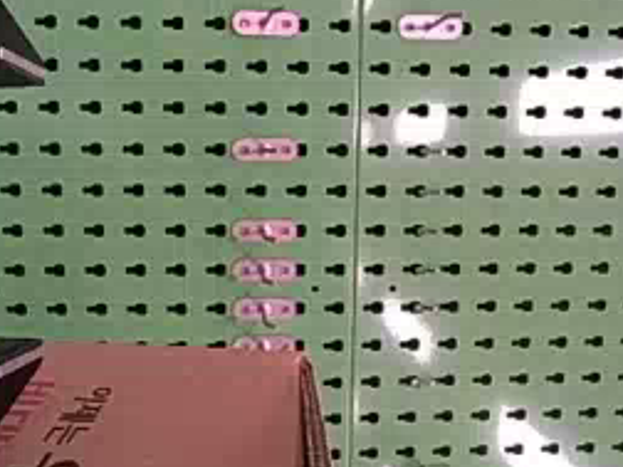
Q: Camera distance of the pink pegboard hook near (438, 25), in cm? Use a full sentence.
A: The depth of the pink pegboard hook near (438, 25) is 66.8 centimeters.
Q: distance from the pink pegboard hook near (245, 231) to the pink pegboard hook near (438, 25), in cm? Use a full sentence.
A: The straight-line distance between the pink pegboard hook near (245, 231) and the pink pegboard hook near (438, 25) is 35.6 centimeters.
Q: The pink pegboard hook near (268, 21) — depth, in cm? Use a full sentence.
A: In camera coordinates, the pink pegboard hook near (268, 21) has a depth of 66.0 centimeters.
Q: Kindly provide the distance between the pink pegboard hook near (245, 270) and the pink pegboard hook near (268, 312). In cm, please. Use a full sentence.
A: Taking depth into account, the pink pegboard hook near (245, 270) and the pink pegboard hook near (268, 312) are 6.5 centimeters apart.
